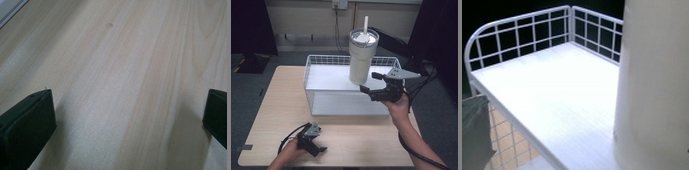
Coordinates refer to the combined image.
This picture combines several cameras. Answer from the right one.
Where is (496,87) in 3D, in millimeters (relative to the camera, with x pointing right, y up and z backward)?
(-84, -3, -277)

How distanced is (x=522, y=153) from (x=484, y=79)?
0.700 ft

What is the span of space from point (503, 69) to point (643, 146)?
8.09 inches

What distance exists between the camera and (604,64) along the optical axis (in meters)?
0.327

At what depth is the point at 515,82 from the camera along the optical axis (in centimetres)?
28.9

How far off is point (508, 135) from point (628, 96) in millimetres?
388

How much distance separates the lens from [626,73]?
158 millimetres

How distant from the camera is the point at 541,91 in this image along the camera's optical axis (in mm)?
272

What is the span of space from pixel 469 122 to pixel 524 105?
172 mm

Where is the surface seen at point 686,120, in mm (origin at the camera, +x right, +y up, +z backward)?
(59, -19, -142)

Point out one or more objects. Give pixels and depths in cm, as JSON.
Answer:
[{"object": "shelf", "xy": [555, 95], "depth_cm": 26.8}]

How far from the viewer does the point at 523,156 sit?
0.460 m

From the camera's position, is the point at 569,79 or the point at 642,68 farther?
the point at 569,79

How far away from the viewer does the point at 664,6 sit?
0.124m

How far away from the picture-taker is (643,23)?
0.136 meters

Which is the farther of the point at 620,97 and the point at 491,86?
the point at 491,86

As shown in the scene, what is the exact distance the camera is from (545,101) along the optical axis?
0.258 metres

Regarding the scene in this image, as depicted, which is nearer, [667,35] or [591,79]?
[667,35]
